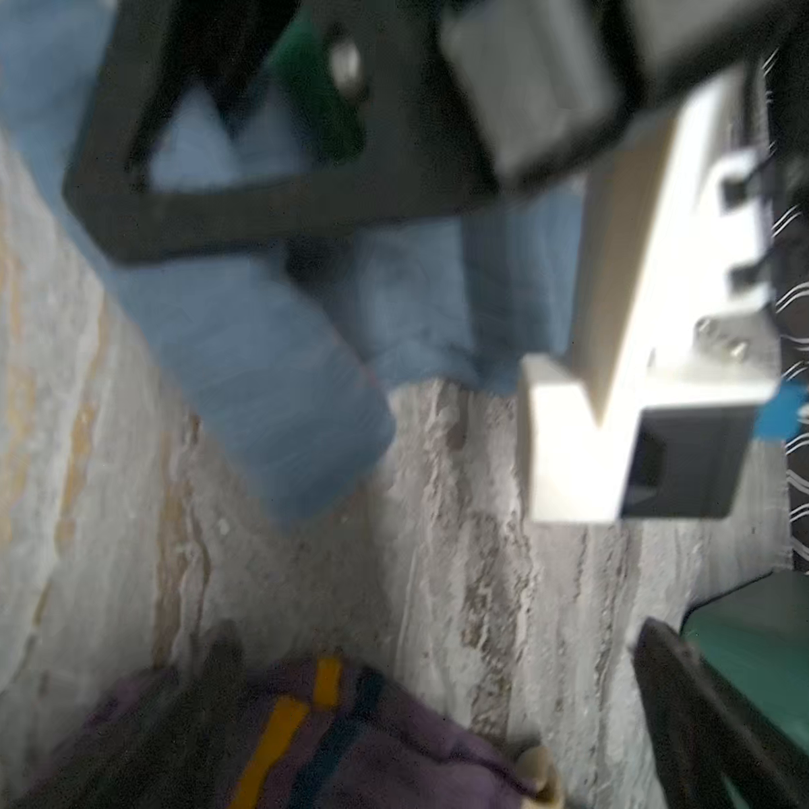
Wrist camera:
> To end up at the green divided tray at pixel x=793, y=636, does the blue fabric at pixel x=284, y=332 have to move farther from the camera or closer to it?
farther
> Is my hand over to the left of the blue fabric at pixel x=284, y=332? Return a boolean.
false
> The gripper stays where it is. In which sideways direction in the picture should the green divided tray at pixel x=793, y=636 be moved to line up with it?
left
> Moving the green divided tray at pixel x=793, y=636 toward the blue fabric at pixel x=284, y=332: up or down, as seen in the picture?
up
